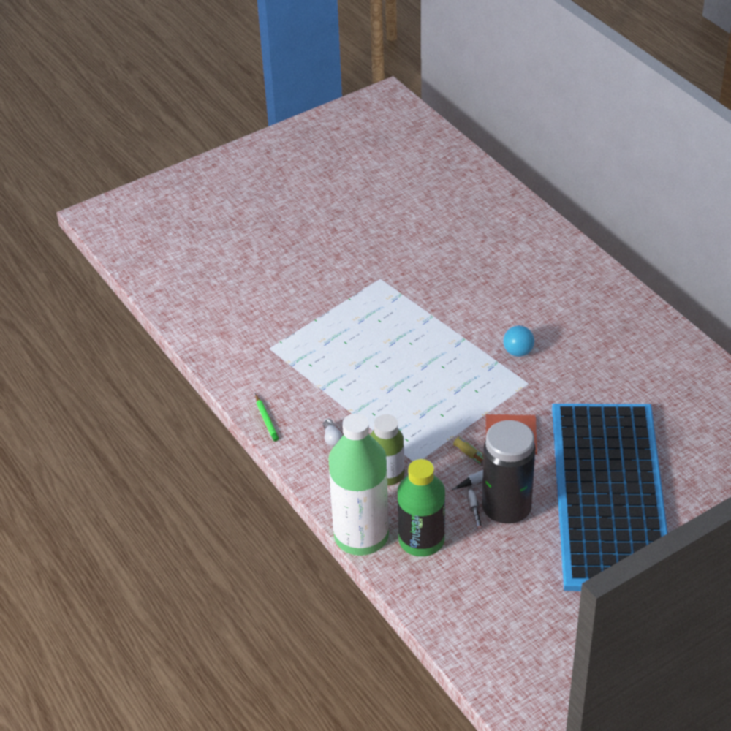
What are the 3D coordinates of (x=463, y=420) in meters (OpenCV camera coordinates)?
(0.130, 0.073, 2.079)

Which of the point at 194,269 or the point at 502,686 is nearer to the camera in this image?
the point at 502,686

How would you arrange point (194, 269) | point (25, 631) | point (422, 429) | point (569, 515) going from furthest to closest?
point (25, 631)
point (194, 269)
point (422, 429)
point (569, 515)

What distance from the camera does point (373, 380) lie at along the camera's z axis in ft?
7.011

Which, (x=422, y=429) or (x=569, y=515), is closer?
(x=569, y=515)

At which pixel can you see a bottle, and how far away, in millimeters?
(359, 489), 1837 millimeters

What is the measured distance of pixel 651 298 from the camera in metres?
2.238

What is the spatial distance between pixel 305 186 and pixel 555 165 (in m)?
0.392

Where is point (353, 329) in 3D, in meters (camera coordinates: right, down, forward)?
(-0.017, -0.051, 2.211)

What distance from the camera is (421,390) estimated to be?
83.48 inches

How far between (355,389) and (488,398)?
180 millimetres

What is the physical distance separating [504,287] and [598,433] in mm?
322

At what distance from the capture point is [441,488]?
73.51 inches

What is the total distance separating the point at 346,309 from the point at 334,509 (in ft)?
1.418

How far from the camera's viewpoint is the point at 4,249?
11.714 ft

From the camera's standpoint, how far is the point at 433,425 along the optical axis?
2074 mm

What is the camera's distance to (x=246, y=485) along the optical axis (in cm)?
304.2

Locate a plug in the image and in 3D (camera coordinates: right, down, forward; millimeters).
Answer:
(474, 506), at (135, 176, 1960)

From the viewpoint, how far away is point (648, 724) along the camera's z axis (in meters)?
1.590
